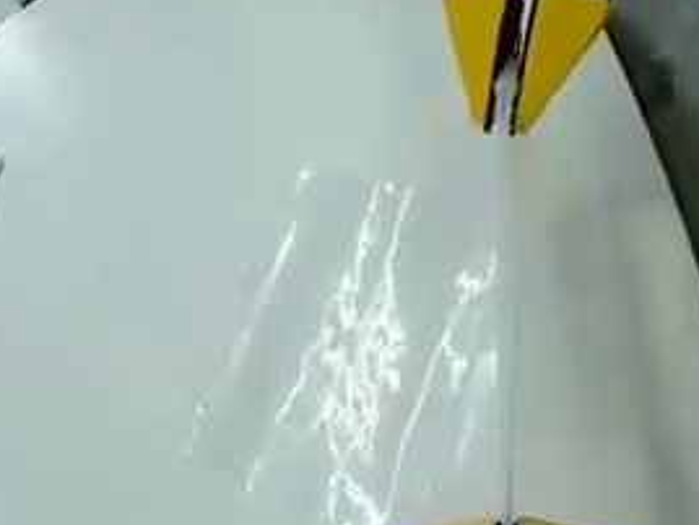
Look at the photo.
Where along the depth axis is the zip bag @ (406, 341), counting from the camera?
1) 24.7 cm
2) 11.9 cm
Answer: 1) 24.7 cm
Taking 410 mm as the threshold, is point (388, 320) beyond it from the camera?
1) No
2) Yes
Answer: 1) No
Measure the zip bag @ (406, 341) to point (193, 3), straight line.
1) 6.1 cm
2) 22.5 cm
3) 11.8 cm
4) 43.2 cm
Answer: 4) 43.2 cm
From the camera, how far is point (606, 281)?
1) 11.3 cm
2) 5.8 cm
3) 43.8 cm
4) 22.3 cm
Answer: 4) 22.3 cm
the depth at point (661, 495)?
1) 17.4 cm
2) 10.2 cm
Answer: 1) 17.4 cm
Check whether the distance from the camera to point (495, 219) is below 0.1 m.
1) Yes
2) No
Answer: 2) No
